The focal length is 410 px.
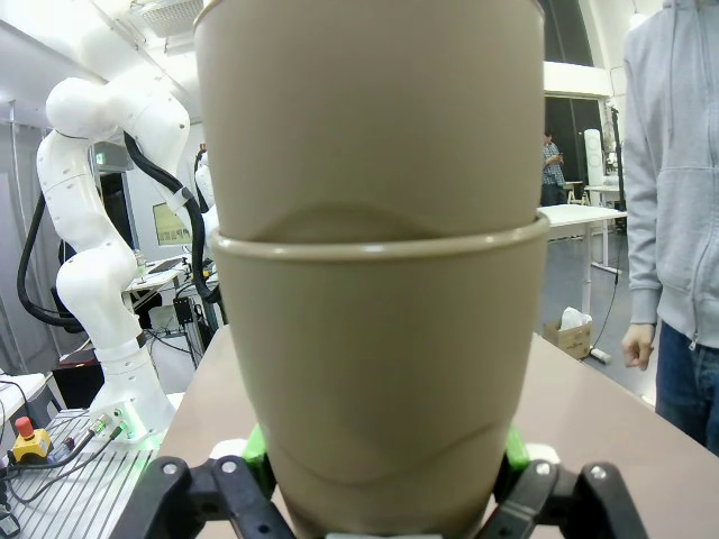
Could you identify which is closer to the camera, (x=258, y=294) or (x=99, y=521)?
(x=258, y=294)

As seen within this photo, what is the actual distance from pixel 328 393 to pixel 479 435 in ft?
0.11

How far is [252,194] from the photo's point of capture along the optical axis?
2.56 inches

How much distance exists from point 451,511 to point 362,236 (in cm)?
6.9

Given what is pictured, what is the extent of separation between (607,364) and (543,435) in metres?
1.93

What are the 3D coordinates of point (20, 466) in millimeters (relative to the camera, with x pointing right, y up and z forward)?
(-679, -383, 577)

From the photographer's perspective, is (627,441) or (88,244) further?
(88,244)

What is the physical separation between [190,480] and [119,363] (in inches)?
30.42

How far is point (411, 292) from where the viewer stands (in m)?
0.06

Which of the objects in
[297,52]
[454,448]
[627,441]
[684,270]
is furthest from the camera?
[684,270]

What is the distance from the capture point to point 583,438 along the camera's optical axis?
32.5 cm

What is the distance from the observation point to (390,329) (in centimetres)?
6.4

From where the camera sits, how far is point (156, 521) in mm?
72

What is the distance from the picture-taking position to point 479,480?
0.279ft

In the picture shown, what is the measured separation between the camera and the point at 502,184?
62 mm

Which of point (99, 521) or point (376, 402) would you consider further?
point (99, 521)

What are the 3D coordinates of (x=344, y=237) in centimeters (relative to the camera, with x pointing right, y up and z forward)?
(-0.1, 0.7, 6.2)

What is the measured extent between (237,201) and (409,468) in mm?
60

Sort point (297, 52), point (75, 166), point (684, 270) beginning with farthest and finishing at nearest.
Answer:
point (75, 166) → point (684, 270) → point (297, 52)

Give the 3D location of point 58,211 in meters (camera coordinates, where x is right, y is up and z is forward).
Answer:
(-0.572, 0.134, 0.652)

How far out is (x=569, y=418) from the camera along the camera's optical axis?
1.189 feet

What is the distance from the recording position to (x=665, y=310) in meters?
0.53

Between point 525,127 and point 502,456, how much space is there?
0.275 ft
